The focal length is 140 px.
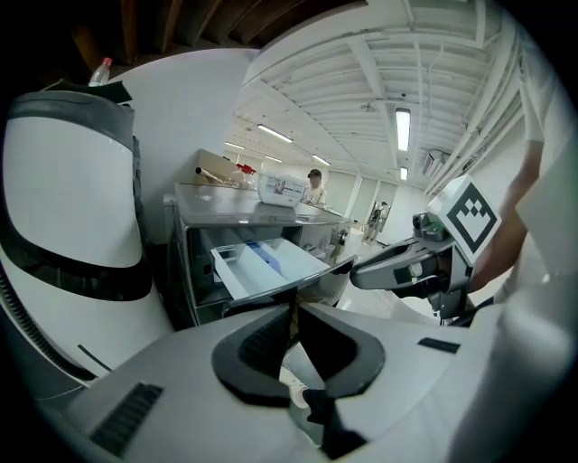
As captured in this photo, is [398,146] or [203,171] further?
[398,146]

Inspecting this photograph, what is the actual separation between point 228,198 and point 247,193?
0.181 meters

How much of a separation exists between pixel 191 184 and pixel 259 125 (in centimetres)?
351.0

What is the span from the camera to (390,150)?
2.390 metres

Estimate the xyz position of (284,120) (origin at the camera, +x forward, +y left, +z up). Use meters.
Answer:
(2.801, 0.141, 2.770)

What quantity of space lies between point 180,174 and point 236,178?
70.0cm

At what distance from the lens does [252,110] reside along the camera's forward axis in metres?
2.530

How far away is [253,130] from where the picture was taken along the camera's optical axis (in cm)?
349.8

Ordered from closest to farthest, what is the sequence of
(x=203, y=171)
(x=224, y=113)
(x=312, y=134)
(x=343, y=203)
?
(x=203, y=171), (x=224, y=113), (x=312, y=134), (x=343, y=203)

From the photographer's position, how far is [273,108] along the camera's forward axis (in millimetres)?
2349

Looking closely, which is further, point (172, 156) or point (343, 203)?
point (343, 203)

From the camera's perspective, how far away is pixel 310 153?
15.454ft

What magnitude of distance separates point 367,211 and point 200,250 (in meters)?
5.736

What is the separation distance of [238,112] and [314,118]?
6.298ft

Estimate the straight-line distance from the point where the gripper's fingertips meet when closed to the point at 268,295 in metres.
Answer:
0.027

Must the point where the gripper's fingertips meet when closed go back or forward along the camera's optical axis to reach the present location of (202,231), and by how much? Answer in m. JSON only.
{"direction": "forward", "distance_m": 0.046}

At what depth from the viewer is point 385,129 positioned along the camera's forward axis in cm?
191.9

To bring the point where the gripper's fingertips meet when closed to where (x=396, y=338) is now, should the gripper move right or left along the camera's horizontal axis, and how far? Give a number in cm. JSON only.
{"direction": "right", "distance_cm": 4.1}

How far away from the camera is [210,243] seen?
169mm

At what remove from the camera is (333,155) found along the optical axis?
169.51 inches

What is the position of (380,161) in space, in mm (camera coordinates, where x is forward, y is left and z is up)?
(3350, -2672, 2133)

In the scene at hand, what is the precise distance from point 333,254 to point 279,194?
27.6cm

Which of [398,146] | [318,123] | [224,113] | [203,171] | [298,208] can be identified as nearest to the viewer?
[298,208]

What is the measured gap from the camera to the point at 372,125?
197.5 cm

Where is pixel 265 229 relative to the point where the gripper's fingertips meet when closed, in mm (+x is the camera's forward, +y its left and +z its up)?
(122, 52, 60)

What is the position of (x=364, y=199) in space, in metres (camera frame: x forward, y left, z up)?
(4.964, -2.932, 1.343)

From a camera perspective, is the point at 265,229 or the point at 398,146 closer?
the point at 265,229
